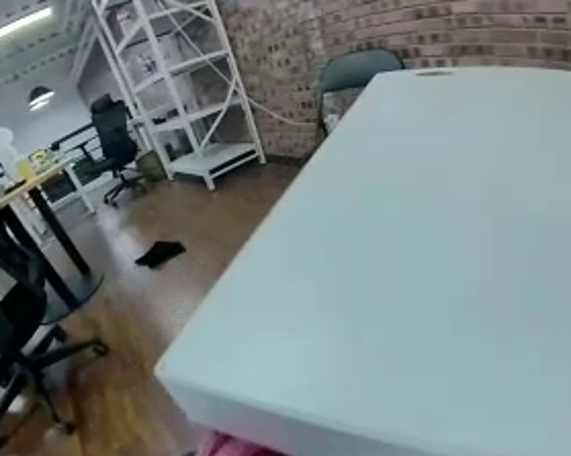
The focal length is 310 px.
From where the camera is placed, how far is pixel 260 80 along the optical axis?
95.31 inches

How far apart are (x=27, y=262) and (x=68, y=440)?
688 millimetres

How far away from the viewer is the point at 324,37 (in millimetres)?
1816

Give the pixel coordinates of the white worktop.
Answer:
[526, 262]

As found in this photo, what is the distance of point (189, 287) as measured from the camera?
1.444m

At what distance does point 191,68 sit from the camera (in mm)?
2675

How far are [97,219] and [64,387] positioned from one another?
7.642 ft

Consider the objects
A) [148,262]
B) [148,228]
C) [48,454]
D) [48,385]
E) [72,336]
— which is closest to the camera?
[48,454]

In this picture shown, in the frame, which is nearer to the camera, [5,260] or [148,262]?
[5,260]

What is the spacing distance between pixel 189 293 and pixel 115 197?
263.1cm

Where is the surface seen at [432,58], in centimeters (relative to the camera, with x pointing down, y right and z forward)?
(-82.2, 70.9, 142.5)

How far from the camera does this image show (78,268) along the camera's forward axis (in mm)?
1807

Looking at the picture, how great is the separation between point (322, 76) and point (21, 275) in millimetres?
1649

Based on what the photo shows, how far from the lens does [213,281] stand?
1.446m

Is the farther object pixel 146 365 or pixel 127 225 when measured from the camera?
pixel 127 225

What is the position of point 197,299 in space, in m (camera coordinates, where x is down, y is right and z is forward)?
(0.321, -0.399, 1.347)

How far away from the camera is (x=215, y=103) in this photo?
9.739 ft

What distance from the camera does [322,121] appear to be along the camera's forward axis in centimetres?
168.4
